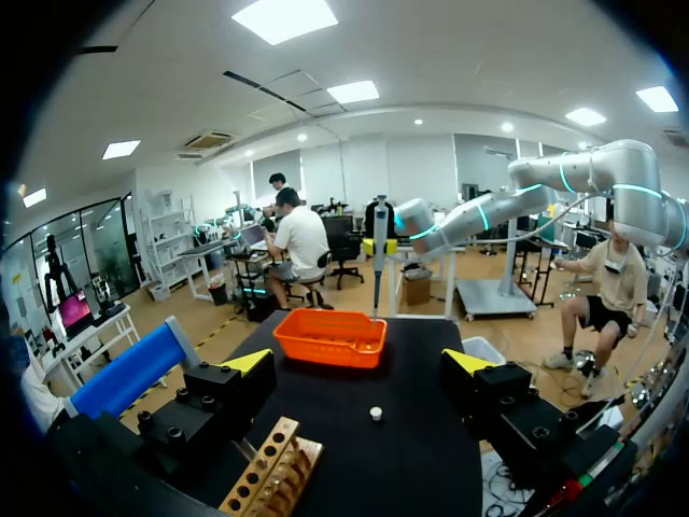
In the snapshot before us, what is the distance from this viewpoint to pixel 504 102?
87.05 inches

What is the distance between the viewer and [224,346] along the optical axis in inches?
73.05

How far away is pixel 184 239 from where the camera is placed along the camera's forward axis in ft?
12.851

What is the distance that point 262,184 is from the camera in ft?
18.468

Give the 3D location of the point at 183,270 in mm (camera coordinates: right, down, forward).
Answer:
(-3490, 35, 3708)

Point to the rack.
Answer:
[275,474]

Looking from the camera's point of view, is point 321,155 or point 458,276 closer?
point 458,276

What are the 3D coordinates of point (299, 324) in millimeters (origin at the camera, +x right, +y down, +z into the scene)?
(-178, 179, 709)

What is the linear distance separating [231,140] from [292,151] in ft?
6.499

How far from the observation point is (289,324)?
651 millimetres

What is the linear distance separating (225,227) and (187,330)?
133.1cm

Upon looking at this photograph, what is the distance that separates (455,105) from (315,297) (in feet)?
11.600

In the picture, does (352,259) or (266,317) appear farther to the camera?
(352,259)

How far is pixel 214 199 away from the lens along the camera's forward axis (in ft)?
15.512

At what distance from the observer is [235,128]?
292.9 cm

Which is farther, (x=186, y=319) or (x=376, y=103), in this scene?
(x=376, y=103)

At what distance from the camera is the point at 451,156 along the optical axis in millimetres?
4416

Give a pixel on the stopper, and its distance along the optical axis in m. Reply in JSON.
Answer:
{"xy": [376, 411], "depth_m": 0.392}

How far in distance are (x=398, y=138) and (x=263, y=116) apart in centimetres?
303.5

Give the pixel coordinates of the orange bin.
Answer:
(331, 337)
